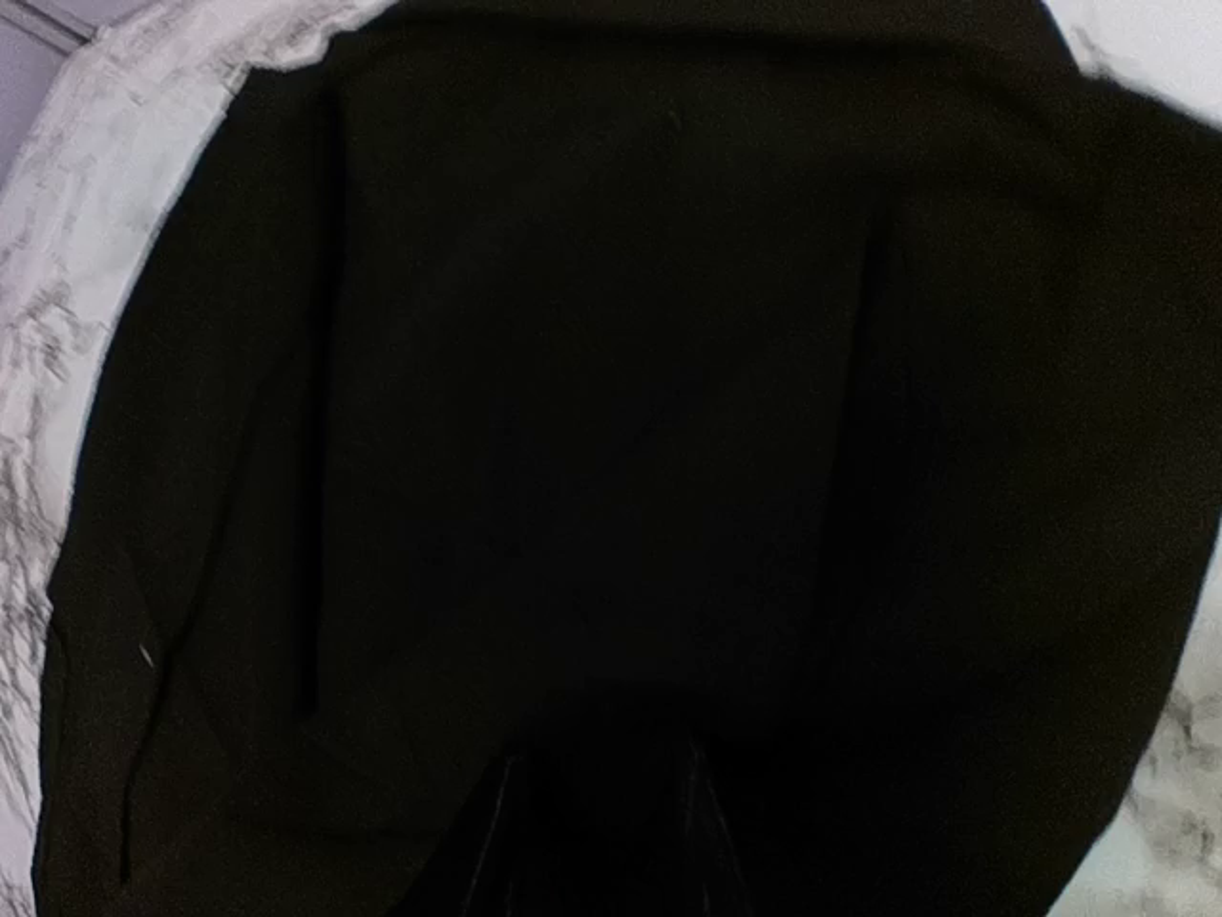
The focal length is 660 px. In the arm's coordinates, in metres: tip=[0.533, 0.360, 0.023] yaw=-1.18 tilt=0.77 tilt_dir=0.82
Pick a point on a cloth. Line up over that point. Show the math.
Cloth: at (545, 363)
Where the gripper would land: (608, 783)
Error right in the image ~ -0.010 m
Error up in the image ~ 0.071 m
Image right, in the arm's axes = (cos(yaw), sin(yaw)) = (cos(-1.18), sin(-1.18)) = (0.381, -0.925)
Image up, in the arm's axes = (-sin(yaw), cos(yaw)) = (0.925, 0.381)
Move = error right * image right + error up * image up = -0.010 * (0.381, -0.925) + 0.071 * (0.925, 0.381) = (0.062, 0.036) m
Goal = tip + move = (0.533, 0.360) + (0.062, 0.036) = (0.595, 0.396) m
Length of the move = sqrt(0.062**2 + 0.036**2) = 0.072 m
Lined up already (within 0.02 m)? 0.072 >= 0.02, so no
